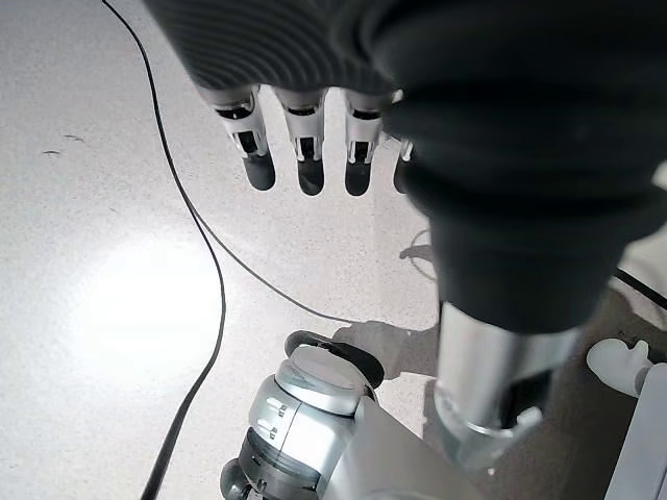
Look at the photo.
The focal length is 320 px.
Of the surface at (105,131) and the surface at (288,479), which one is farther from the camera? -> The surface at (105,131)
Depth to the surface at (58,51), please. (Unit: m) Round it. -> 0.65 m
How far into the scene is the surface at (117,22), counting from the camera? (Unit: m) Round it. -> 0.66 m
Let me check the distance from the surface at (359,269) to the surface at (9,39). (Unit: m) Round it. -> 0.85 m
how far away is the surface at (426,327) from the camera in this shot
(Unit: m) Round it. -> 0.63 m
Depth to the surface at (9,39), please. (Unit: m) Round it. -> 0.64 m
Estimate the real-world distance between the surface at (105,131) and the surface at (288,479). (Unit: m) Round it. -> 0.71 m
